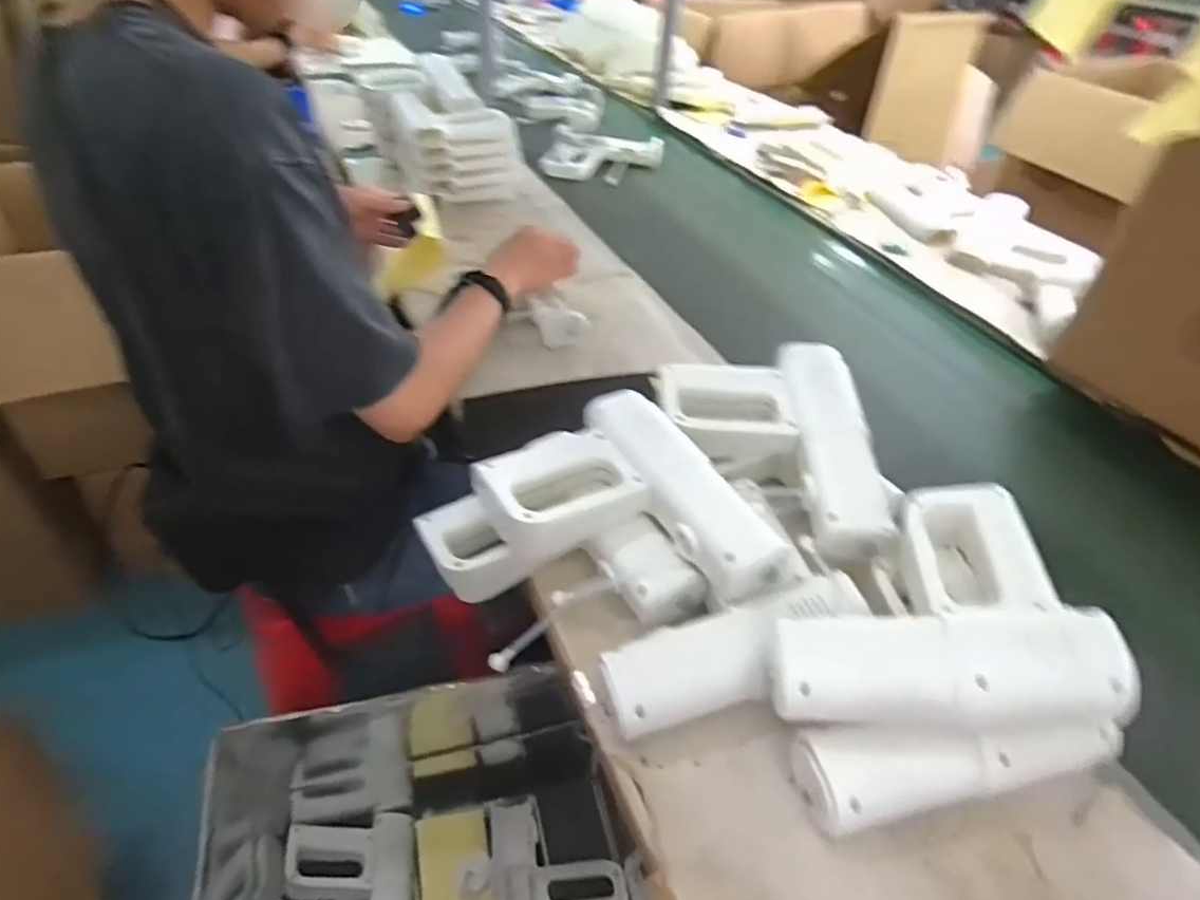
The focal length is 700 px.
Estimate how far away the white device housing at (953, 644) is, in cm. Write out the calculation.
Edge pixels: (771, 663), (1136, 663)
True size ~ 26.1 cm
Apparent size = 1136 - 771 = 365 px
Distance = focal length * true size / apparent size = 700 * 26.1 / 365 = 50.1 cm
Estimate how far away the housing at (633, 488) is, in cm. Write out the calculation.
Edge pixels: (586, 406), (762, 590)
True size ~ 21.1 cm
Apparent size = sqrt((762 - 586)**2 + (590 - 406)**2) = 255 px
Distance = focal length * true size / apparent size = 700 * 21.1 / 255 = 57.9 cm
